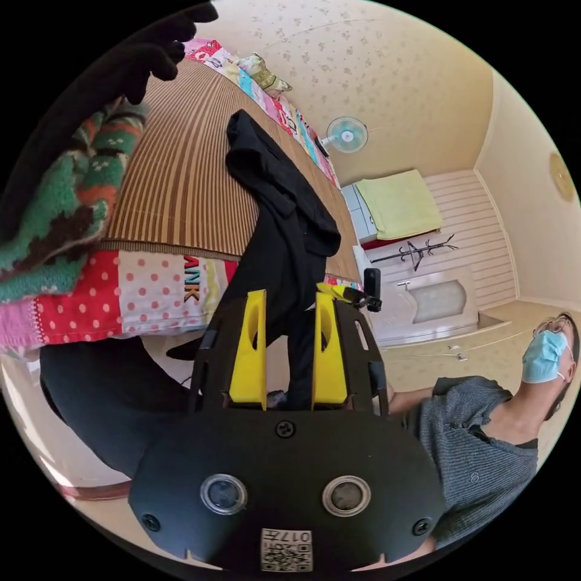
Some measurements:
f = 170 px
the spot at (385, 181) camera range - 68.5 inches
distance camera to the spot at (401, 328) - 85.9 inches
depth reading for the spot at (262, 437) - 1.7 inches
farther of the spot at (272, 214) and the spot at (236, 270) - the spot at (272, 214)
